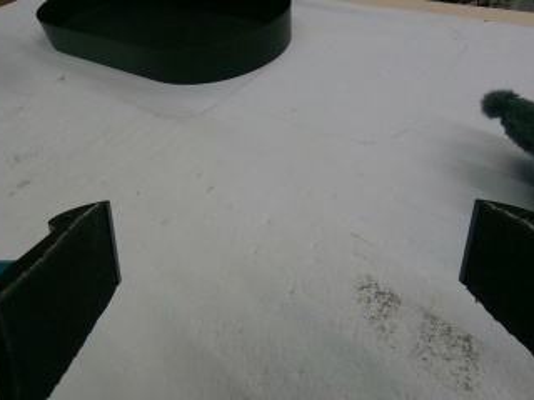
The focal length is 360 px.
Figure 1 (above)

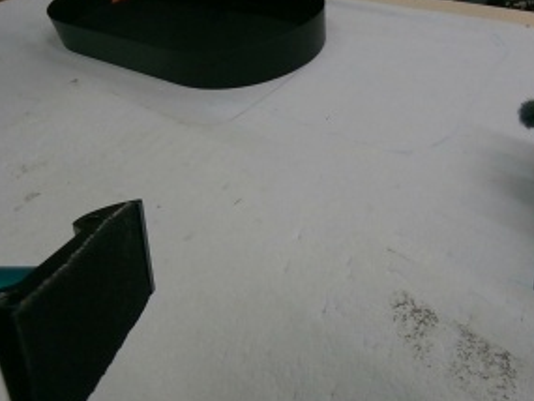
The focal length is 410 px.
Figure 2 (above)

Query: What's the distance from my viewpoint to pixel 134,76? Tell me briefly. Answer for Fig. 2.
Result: Along the camera's viewing axis, pixel 134,76 is 34.7 cm out.
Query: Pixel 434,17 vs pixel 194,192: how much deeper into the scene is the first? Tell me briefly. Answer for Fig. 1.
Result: The depth gap between pixel 194,192 and the farther pixel 434,17 is 12.6 cm.
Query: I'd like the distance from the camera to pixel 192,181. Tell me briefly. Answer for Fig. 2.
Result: The z-distance from the camera to pixel 192,181 is 23.9 cm.
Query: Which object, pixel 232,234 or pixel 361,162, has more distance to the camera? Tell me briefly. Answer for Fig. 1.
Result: Seen from the camera, of pixel 232,234 and pixel 361,162 the further one is pixel 361,162.
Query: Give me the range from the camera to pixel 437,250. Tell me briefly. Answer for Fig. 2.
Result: The depth of pixel 437,250 is 17.8 cm.
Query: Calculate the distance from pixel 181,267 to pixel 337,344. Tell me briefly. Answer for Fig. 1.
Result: Pixel 181,267 and pixel 337,344 are 7.9 cm apart.
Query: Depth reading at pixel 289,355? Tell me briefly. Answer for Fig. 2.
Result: Pixel 289,355 sits 15.6 cm from the camera.
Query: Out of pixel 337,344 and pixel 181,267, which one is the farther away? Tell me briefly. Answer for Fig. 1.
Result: When pixel 337,344 and pixel 181,267 are compared by camera distance, the farther is pixel 181,267.
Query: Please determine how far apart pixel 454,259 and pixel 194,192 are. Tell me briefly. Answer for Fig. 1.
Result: Pixel 454,259 and pixel 194,192 are 13.6 cm apart.
